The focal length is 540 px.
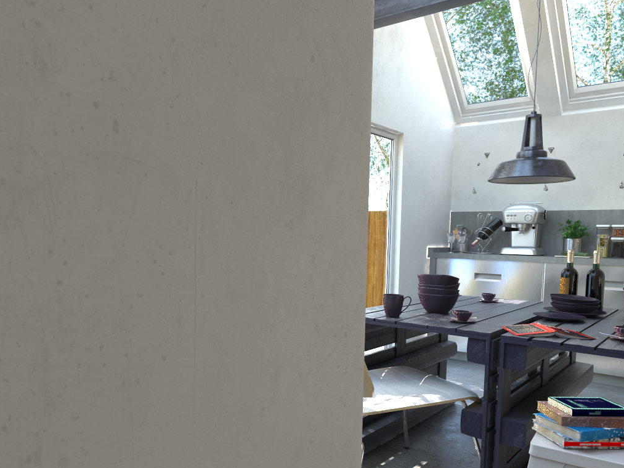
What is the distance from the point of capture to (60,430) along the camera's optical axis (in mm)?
451

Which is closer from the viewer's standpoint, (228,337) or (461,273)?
(228,337)

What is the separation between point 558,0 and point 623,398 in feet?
10.6

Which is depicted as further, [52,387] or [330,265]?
[330,265]

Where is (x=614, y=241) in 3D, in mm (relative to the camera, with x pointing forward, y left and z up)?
(5070, -2610, -84)

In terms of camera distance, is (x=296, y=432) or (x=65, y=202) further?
(x=296, y=432)

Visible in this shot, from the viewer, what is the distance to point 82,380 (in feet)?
1.55

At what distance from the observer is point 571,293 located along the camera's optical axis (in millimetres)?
3330

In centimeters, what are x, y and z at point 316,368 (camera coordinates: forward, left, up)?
(79, -1, -20)

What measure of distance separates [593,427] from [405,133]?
3.57 meters

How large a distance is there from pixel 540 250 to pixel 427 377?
3.08 meters

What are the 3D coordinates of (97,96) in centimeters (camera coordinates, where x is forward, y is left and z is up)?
(49, 20, 13)

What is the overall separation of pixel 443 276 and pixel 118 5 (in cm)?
255

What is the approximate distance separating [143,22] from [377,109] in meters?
4.27

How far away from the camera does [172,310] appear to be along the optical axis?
0.56m

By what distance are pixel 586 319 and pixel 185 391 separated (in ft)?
9.21

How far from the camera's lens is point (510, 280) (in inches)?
202

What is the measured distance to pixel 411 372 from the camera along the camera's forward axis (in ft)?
9.17

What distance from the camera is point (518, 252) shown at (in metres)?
5.24

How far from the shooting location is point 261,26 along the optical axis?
0.68m

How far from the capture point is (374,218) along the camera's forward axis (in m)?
4.83

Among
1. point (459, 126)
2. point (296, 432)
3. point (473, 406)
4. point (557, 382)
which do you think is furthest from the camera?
point (459, 126)

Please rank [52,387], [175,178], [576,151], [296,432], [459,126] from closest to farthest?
[52,387], [175,178], [296,432], [576,151], [459,126]
